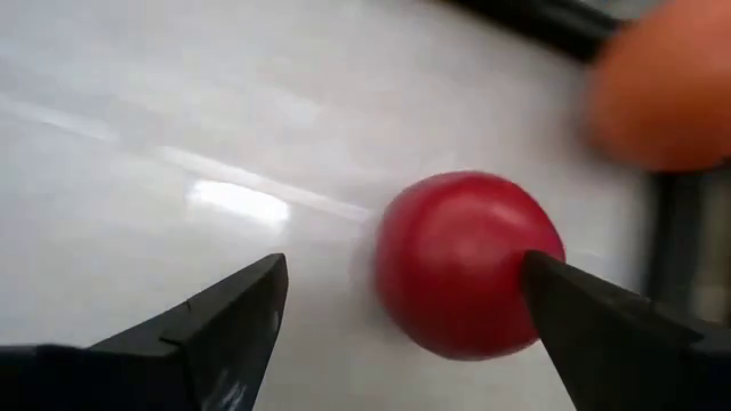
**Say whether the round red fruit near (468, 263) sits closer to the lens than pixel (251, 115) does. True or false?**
True

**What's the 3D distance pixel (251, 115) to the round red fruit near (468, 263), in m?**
About 0.114 metres

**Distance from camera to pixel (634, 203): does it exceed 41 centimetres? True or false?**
False

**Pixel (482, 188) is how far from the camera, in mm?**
About 118 millimetres

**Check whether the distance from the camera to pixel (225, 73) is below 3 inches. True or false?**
False

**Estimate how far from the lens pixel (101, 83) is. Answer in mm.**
About 156 millimetres

